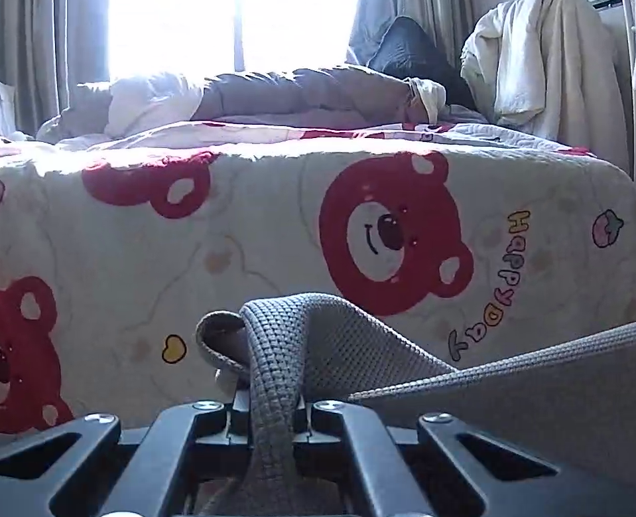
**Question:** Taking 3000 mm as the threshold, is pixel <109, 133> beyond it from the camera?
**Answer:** no

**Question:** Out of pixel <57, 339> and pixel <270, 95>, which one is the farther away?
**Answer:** pixel <270, 95>

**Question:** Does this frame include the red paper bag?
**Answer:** no

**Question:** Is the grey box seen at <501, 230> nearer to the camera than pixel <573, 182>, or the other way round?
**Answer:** no grey box in view

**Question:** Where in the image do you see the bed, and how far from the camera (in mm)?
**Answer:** <190, 228>, 641 mm

